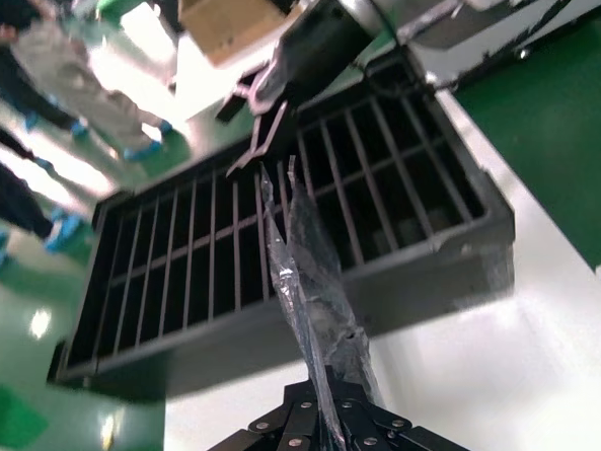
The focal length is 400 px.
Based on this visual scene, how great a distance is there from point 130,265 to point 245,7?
2.636ft

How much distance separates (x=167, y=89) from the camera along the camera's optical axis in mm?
3026

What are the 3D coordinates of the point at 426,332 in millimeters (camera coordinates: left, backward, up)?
(-154, -487, -132)

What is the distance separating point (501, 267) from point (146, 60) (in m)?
3.916

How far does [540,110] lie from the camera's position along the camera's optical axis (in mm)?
1441

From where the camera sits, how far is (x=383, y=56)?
0.567 metres

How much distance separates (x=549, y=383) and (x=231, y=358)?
0.354m

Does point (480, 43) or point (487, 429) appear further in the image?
point (480, 43)

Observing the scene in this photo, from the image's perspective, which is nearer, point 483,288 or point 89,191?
point 483,288

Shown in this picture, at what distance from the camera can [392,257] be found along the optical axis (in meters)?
0.389

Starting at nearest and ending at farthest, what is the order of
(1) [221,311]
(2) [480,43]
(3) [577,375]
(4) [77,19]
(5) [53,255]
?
(3) [577,375]
(1) [221,311]
(2) [480,43]
(5) [53,255]
(4) [77,19]

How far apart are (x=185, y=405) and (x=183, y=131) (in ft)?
7.568

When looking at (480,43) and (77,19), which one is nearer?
(480,43)

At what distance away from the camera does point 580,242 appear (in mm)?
1130

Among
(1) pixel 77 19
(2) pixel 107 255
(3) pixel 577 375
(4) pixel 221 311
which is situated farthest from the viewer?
(1) pixel 77 19

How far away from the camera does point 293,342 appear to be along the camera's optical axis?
48.4cm

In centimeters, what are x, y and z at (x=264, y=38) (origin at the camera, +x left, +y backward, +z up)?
(10.5, -114.2, 53.9)

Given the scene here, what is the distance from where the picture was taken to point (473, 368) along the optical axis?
443mm

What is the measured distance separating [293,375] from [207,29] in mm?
961

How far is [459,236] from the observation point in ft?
1.197

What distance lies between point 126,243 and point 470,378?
1.791 ft

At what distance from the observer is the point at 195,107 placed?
1.071m

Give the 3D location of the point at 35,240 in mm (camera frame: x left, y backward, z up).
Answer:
(1806, -2654, -104)
